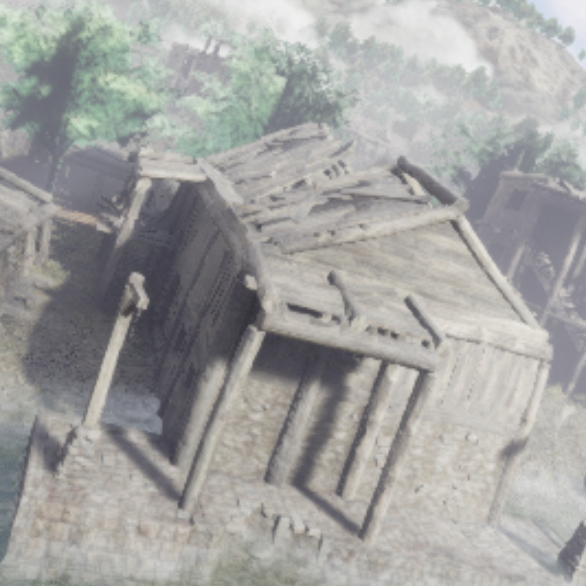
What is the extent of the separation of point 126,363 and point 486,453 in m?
12.1

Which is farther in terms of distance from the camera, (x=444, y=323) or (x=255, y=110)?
(x=255, y=110)

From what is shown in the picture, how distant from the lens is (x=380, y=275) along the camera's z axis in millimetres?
18478

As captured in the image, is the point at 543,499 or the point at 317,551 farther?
the point at 543,499

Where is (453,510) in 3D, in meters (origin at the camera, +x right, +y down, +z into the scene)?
(4.63, 6.27, 21.08)

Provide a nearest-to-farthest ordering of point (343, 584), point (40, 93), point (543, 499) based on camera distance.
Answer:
point (343, 584) → point (543, 499) → point (40, 93)

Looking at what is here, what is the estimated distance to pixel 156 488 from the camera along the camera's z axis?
16.6 metres

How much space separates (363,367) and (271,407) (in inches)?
104

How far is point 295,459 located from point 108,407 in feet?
20.4

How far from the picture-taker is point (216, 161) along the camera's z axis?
29.3 metres

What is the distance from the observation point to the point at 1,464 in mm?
17635

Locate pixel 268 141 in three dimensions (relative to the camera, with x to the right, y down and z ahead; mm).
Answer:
(-1084, -6627, 30123)

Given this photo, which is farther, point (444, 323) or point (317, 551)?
point (444, 323)

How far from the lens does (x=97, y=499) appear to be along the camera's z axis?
15317 millimetres

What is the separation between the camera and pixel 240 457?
1870 centimetres

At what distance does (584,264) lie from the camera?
114 ft

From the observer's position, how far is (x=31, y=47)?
1336 inches

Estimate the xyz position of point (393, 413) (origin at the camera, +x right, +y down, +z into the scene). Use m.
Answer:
(2.73, 3.26, 19.59)

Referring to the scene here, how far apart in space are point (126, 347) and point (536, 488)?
1547cm

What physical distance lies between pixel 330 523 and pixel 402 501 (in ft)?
10.8

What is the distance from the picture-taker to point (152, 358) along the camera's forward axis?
83.2 ft

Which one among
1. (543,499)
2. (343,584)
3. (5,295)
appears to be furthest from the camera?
(543,499)

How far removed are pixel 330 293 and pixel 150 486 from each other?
616 centimetres
